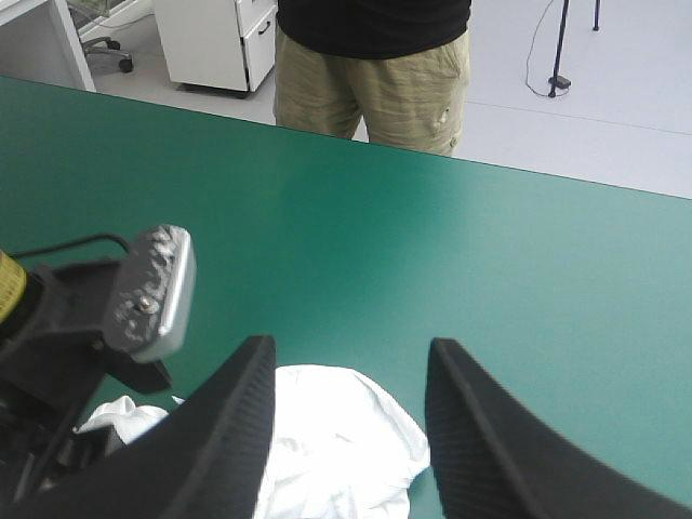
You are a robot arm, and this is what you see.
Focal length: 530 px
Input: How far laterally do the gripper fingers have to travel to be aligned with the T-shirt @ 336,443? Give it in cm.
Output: Left by 0.9 centimetres.
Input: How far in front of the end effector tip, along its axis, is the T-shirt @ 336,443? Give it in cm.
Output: ~26.0 centimetres.
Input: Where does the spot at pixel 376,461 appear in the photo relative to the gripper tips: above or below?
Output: Below.
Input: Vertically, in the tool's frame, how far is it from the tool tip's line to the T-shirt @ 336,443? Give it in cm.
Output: Down by 25.4 centimetres.
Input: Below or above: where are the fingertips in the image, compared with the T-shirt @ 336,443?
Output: Above.
